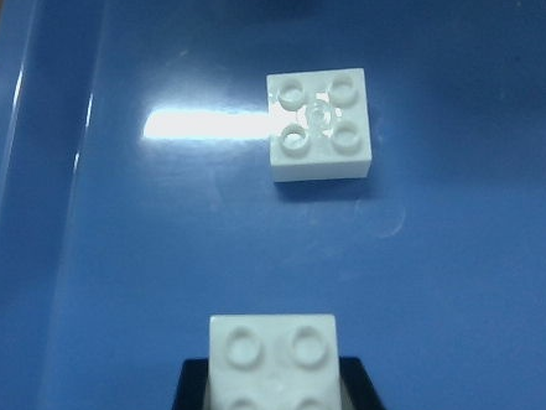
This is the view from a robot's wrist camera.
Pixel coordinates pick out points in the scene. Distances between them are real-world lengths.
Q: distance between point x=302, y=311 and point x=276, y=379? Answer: approx. 5.0 cm
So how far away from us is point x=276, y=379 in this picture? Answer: approx. 14.3 cm
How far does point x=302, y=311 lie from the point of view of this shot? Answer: approx. 19.1 cm
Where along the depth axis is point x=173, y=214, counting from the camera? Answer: approx. 20.2 cm
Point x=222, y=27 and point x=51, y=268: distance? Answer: approx. 11.0 cm
